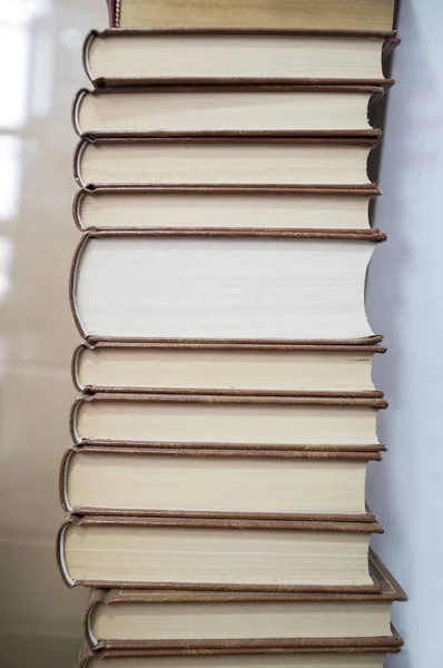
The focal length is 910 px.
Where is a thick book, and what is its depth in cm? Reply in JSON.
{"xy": [216, 553], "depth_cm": 45.8}
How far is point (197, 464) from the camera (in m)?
0.46
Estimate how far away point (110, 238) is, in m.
0.45
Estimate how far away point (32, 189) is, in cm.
58.4
